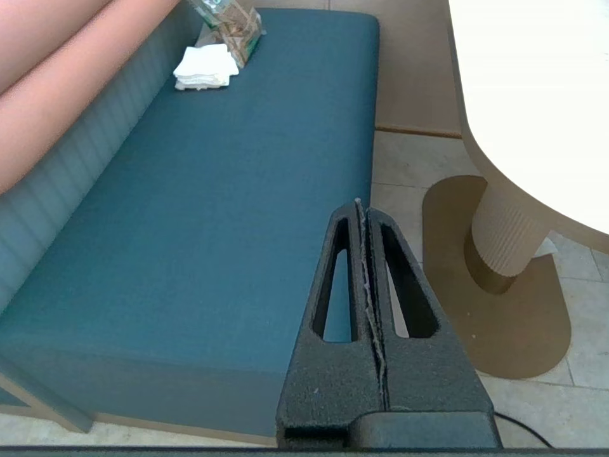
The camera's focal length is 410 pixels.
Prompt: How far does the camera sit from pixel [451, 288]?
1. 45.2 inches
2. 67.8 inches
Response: 1. 45.2 inches

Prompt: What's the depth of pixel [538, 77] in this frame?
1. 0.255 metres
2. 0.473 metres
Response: 2. 0.473 metres

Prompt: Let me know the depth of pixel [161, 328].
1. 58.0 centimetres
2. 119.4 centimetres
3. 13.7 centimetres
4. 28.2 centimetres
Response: 1. 58.0 centimetres

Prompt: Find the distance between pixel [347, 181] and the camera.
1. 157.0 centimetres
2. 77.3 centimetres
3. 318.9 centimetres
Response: 2. 77.3 centimetres

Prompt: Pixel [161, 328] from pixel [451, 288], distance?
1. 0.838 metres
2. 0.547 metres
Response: 1. 0.838 metres

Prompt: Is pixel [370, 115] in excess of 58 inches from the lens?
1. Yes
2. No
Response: 2. No

